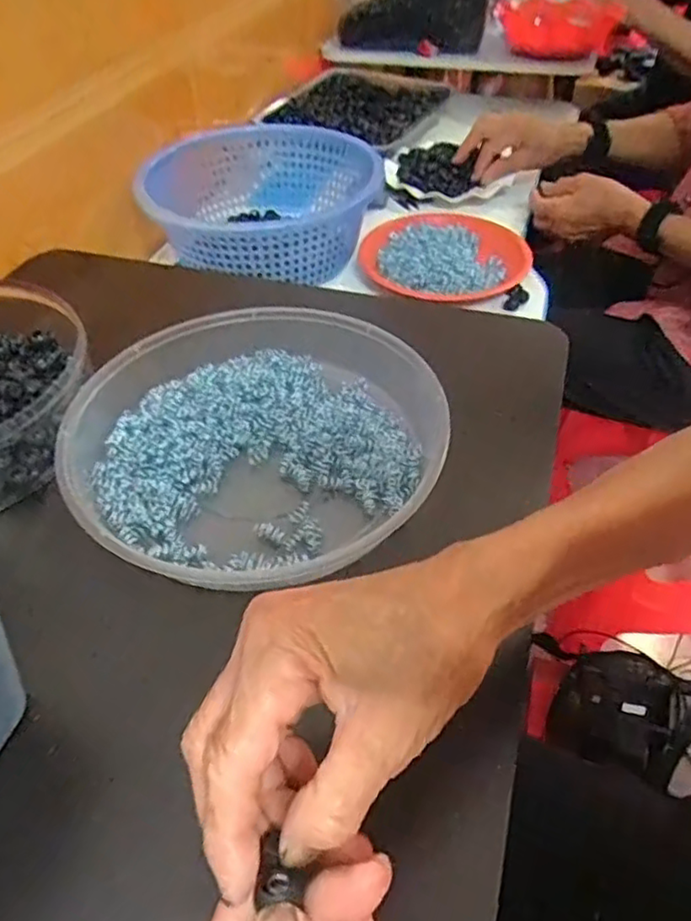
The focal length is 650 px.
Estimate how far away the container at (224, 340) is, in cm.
41.5
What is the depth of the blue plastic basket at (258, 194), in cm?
77.0
